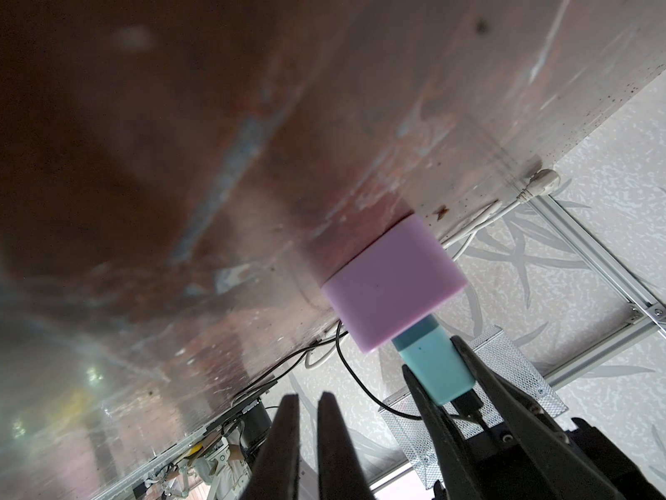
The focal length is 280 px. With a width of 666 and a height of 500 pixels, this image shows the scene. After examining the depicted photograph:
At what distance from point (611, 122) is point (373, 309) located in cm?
58.7

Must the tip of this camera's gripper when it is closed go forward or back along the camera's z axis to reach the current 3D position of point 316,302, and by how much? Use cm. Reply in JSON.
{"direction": "forward", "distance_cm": 4.8}

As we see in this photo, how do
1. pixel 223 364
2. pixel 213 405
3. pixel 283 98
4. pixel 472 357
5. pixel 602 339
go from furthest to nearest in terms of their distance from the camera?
pixel 602 339, pixel 213 405, pixel 472 357, pixel 223 364, pixel 283 98

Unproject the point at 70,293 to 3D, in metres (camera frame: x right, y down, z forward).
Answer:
(-0.030, 0.005, 0.030)

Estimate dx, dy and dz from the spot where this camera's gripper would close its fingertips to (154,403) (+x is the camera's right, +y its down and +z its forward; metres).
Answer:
(-0.059, 0.004, 0.005)

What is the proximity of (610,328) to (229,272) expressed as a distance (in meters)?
0.936

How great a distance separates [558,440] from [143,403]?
17.6 cm

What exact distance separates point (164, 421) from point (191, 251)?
0.523 ft

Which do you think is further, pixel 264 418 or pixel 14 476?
pixel 264 418

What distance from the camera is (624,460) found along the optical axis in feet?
0.522

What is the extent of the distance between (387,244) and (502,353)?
69.2cm

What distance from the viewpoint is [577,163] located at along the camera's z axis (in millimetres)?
592

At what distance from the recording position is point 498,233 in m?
0.782

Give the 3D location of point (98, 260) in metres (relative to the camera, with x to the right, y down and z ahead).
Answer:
(-0.026, 0.001, 0.028)

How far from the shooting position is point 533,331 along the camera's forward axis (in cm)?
74.2

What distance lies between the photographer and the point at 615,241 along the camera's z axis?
0.657m

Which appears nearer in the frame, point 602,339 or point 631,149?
point 631,149

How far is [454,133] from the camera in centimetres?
7.1

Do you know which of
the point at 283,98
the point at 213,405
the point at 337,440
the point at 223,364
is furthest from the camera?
the point at 213,405

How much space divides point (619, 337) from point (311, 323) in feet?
2.616

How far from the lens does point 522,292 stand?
75.6 centimetres

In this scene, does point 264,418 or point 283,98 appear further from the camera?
point 264,418

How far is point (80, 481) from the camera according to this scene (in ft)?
0.472

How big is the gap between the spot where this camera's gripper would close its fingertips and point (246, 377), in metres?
0.163

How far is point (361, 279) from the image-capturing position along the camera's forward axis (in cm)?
11.4

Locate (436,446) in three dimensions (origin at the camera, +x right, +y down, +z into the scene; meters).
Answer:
(0.053, 0.095, 0.151)

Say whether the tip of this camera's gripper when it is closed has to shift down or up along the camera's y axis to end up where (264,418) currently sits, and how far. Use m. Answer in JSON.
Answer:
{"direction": "down", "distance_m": 0.270}
